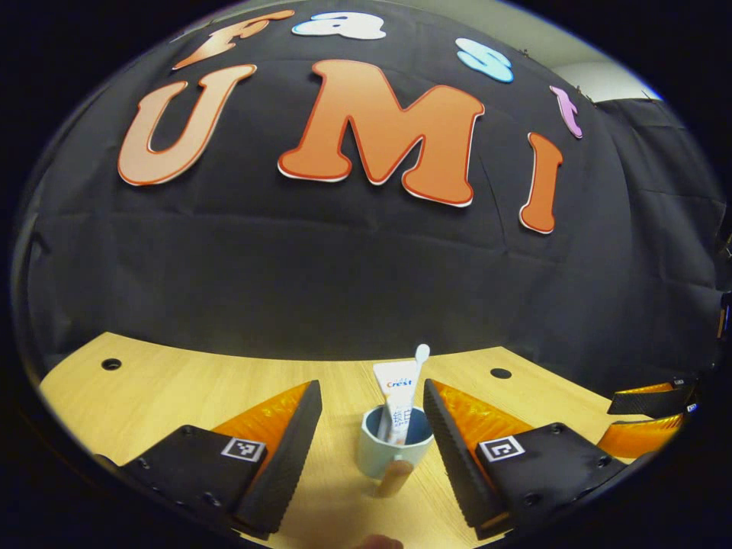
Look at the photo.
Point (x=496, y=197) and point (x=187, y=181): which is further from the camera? I think point (x=496, y=197).
